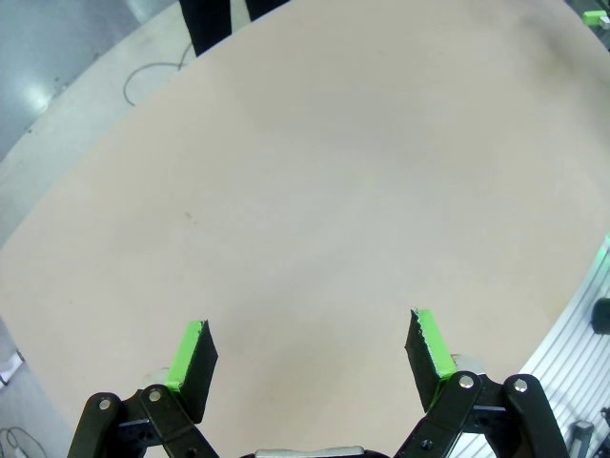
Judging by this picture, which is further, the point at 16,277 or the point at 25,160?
the point at 25,160

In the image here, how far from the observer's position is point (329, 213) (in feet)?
1.303

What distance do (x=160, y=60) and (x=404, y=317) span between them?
5.352ft

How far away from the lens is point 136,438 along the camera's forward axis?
0.085 m

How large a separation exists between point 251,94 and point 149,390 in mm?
397

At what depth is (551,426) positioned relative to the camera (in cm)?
6.4

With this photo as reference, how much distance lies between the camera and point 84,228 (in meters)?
0.380

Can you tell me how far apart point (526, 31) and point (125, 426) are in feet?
2.436

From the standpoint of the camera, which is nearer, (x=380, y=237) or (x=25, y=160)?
(x=380, y=237)

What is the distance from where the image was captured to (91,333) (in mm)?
361

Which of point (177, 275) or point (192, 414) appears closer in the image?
point (192, 414)

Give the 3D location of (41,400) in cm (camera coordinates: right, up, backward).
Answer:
(-96.1, -60.6, -88.9)

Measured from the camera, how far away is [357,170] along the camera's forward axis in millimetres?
407

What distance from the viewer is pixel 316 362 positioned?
0.370m

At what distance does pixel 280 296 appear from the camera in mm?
380

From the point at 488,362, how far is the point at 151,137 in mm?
517

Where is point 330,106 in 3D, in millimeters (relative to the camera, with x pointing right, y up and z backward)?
(32, 162, -419)

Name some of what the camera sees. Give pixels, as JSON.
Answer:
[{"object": "cable", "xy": [155, 65]}]
